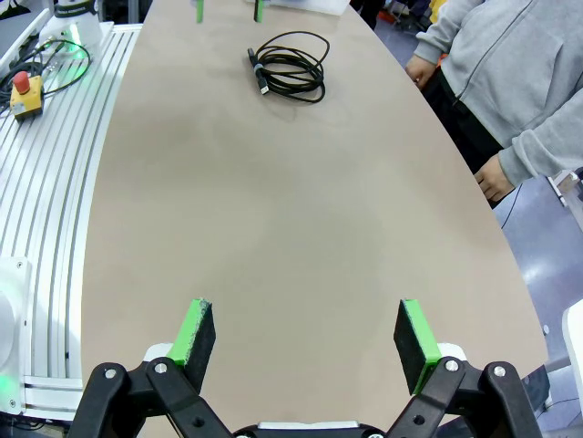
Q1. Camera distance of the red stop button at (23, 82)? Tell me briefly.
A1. It's 47.9 centimeters away.

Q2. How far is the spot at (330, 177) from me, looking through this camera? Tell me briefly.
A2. Maybe 43.9 centimeters.

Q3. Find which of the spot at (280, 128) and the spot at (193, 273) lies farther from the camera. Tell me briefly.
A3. The spot at (280, 128) is deeper.

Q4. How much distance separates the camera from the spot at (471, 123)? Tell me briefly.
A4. That's 66.7 centimeters.

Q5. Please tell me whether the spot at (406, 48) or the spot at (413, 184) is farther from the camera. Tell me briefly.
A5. Probably the spot at (406, 48).

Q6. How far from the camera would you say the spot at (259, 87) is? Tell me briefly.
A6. It's roughly 49.8 centimeters from the lens.

